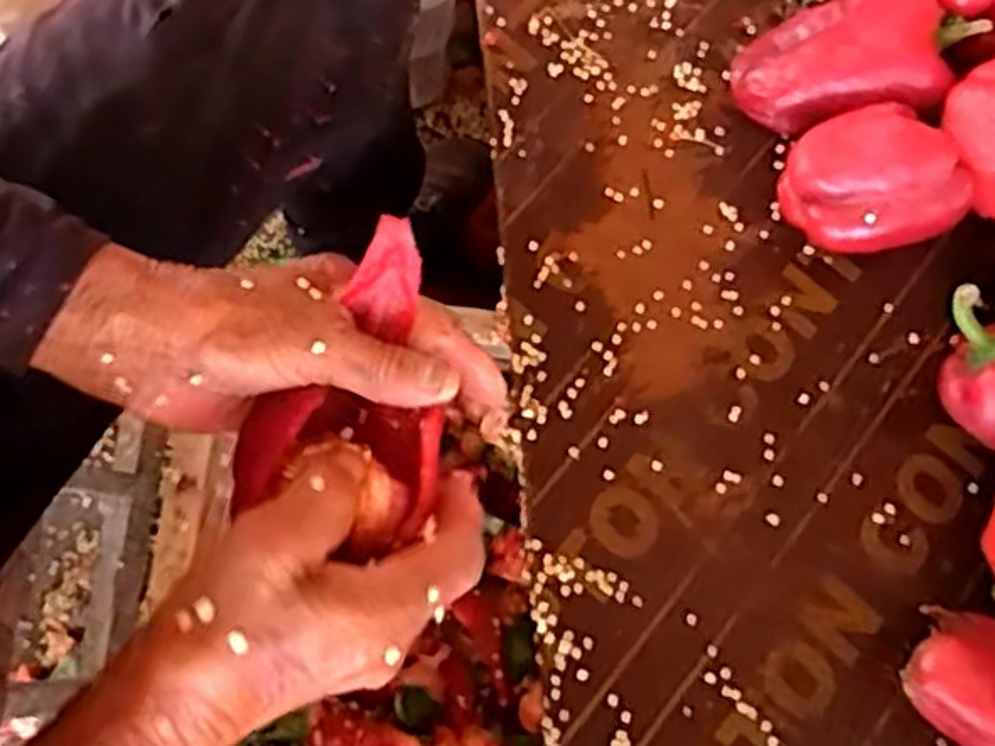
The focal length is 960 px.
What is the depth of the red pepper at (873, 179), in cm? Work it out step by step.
Endpoints: (777, 181), (972, 181)
True span ≈ 9.2 cm
Span in the image = 972 - 777 = 195 px
Distance = focal length * true span / span in the image = 960 * 9.2 / 195 = 45.3 cm
